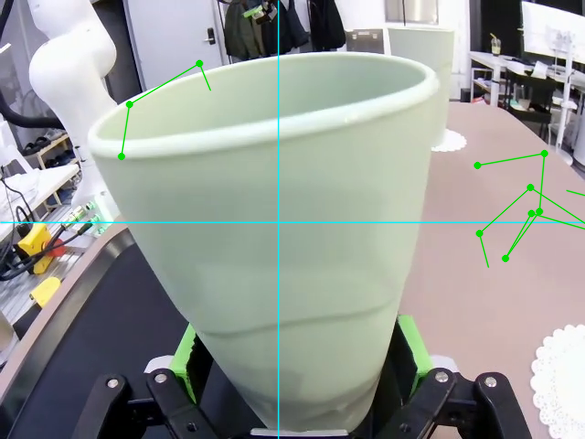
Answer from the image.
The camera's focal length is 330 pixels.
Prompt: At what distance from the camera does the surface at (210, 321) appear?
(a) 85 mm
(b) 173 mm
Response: (a) 85 mm

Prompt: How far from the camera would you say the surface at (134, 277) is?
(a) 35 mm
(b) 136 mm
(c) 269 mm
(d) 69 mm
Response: (c) 269 mm

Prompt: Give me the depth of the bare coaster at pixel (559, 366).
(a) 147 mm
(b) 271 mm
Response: (a) 147 mm

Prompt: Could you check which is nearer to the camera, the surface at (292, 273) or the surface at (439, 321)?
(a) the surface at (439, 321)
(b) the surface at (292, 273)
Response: (b) the surface at (292, 273)

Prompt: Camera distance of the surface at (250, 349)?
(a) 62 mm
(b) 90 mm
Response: (b) 90 mm

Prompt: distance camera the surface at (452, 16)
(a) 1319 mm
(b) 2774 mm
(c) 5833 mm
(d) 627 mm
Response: (b) 2774 mm

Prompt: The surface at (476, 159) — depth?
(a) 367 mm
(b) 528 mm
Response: (a) 367 mm

